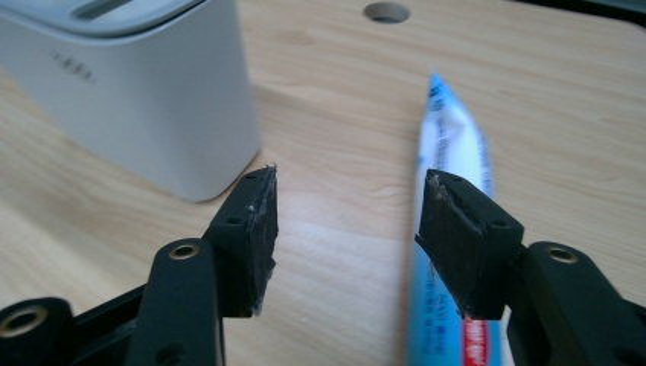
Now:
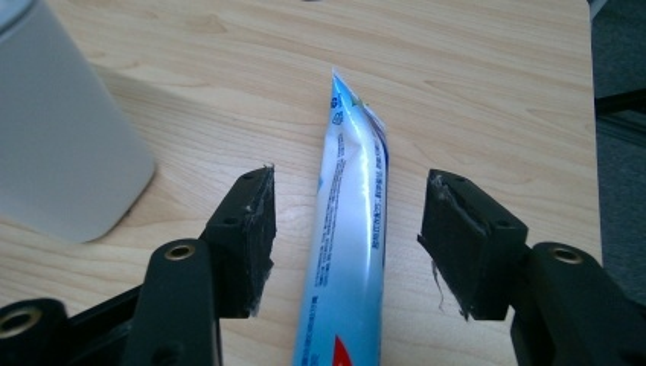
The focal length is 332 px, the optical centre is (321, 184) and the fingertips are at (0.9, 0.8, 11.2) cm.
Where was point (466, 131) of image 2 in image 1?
[545, 134]
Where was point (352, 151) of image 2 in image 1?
[455, 131]
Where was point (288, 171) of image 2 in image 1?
[381, 157]
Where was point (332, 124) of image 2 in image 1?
[430, 111]
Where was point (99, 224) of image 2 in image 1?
[211, 188]
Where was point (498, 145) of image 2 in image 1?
[578, 147]
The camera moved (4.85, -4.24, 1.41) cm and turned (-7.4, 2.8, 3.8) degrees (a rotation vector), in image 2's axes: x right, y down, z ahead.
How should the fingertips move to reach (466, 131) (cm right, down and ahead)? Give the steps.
Same point in image 1: (545, 134)
Lens distortion: small
With the camera's turn undone = (545, 134) rotated by (7.4, -2.8, -3.8) degrees = (523, 77)
Shift in x = 523 − 466 = 57 px
Pixels from centre = 523 − 321 = 202 px
Depth = (focal length × move right − pixels from centre × move ahead) ÷ shift = (332 × 4.85 − 202 × 1.41) ÷ 57 = (1610.2 − 284.82) ÷ 57 = 1325.38 ÷ 57 = 23.3 cm
Right of the camera = (x − centre x) × depth ÷ focal length = (466 − 321) × 23.3 ÷ 332 = 10.2 cm
Down from the camera = (y − centre y) × depth ÷ focal length = (131 − 184) × 23.3 ÷ 332 = -3.7 cm
Offset = (right, down, depth) − fingertips = (10.2, -3.7, 23.3) − (0.9, 0.8, 11.2) = (9.3, -4.5, 12.1) cm
Would the fingertips close on that exact spot? no
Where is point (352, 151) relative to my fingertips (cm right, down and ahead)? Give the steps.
Same point in image 1: (455, 131)
Lens distortion: small
With the camera's turn undone = (455, 131) rotated by (7.4, -2.8, -3.8) degrees = (435, 79)
Shift in x = 435 − 352 = 83 px
Pixels from centre = 435 − 321 = 114 px
Depth = (focal length × move right − pixels from centre × move ahead) ÷ shift = (332 × 4.85 − 114 × 1.41) ÷ 83 = (1610.2 − 160.74) ÷ 83 = 1449.46 ÷ 83 = 17.5 cm
Right of the camera = (x − centre x) × depth ÷ focal length = (352 − 321) × 17.5 ÷ 332 = 1.6 cm
Down from the camera = (y − centre y) × depth ÷ focal length = (151 − 184) × 17.5 ÷ 332 = -1.7 cm
Offset = (right, down, depth) − fingertips = (1.6, -1.7, 17.5) − (0.9, 0.8, 11.2) = (0.7, -2.5, 6.3) cm
Would the fingertips close on that exact spot? no
